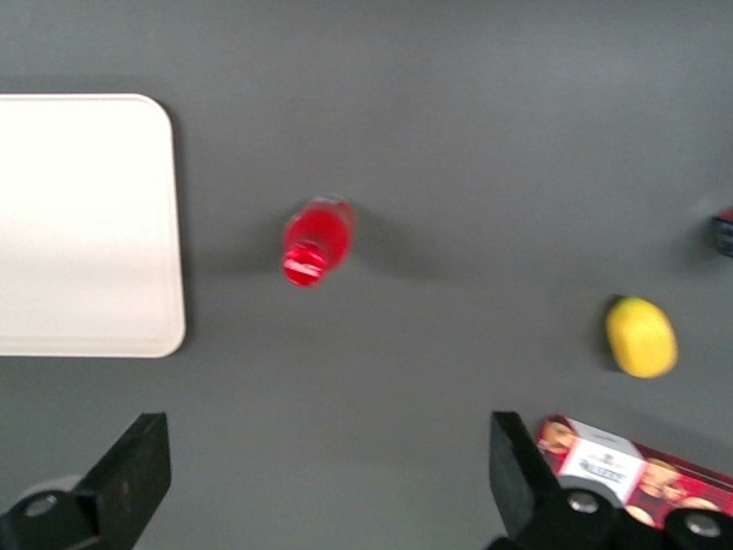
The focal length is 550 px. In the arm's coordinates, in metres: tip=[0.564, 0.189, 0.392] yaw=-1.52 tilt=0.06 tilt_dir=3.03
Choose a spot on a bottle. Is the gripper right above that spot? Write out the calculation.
Bottle: pixel (318, 233)
Going straight down, the gripper lands at: (352, 219)
Gap right in the picture ≈ -0.023 m
Gap up in the picture ≈ 0.008 m, after correcting for the viewing angle (in raw pixels, the point is below the landing spot)
Picture right, in the arm's axes = (cos(yaw), sin(yaw)) = (cos(-1.52), sin(-1.52)) = (0.051, -0.999)
Picture up, in the arm's axes = (-sin(yaw), cos(yaw)) = (0.999, 0.051)
Move = gap right · picture right + gap up · picture up = -0.023 · (0.051, -0.999) + 0.008 · (0.999, 0.051) = (0.007, 0.023) m
New position = tip + move = (0.564, 0.189) + (0.007, 0.023) = (0.571, 0.212) m
Distance to move = √(0.007² + 0.023²) = 0.024 m
Lined up (within 0.02 m)? 0.024 ≥ 0.02, so no
